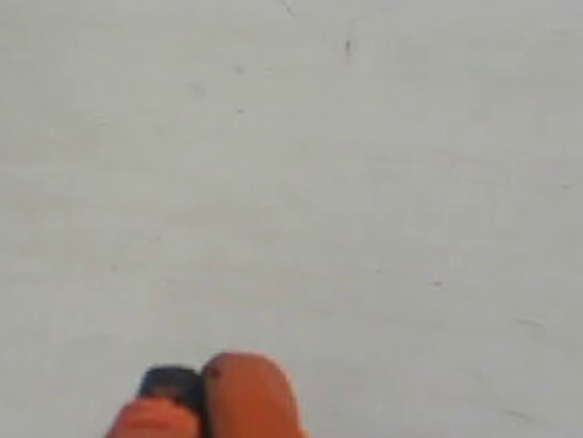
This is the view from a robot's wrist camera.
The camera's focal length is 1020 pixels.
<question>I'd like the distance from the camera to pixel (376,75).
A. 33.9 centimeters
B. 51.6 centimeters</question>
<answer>B</answer>
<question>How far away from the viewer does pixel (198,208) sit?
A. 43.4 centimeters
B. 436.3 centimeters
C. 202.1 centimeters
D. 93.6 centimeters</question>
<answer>A</answer>
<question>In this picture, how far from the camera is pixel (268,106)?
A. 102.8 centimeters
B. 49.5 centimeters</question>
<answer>B</answer>
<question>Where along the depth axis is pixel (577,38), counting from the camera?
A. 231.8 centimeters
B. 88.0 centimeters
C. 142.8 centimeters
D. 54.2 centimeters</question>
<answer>D</answer>
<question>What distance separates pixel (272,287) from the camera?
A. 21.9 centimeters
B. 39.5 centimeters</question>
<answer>B</answer>
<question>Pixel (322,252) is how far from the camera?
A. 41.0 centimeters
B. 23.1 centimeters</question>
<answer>A</answer>
